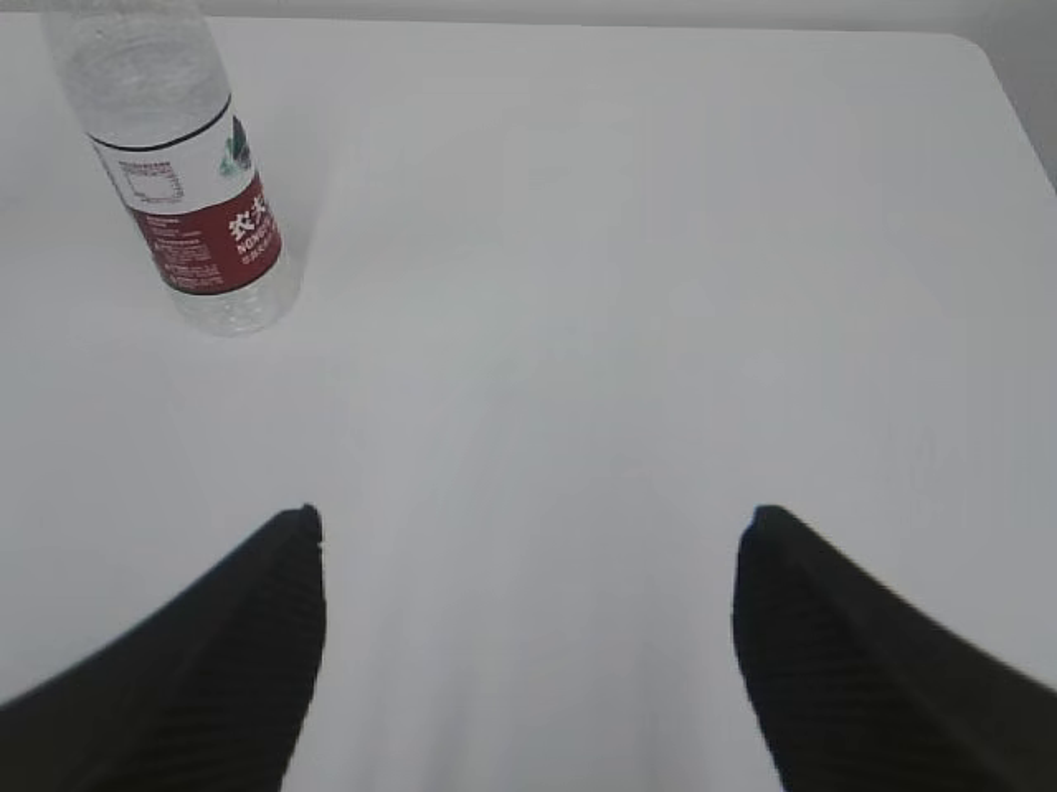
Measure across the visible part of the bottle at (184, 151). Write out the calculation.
Real span: about 5.9 cm
Endpoints: (111, 181), (242, 129)
Apparent span = sqrt((242 - 111)^2 + (181 - 129)^2) = 141 px
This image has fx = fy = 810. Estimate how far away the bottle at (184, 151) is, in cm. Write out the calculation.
Depth = focal length * real span / apparent span = 810 * 5.9 / 141 = 33.9 cm
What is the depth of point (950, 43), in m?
0.593
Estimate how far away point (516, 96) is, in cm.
55.7
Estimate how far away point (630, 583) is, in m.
0.343
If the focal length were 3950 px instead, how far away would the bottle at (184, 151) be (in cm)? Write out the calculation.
Depth = focal length * real span / apparent span = 3950 * 5.9 / 141 = 165.3 cm
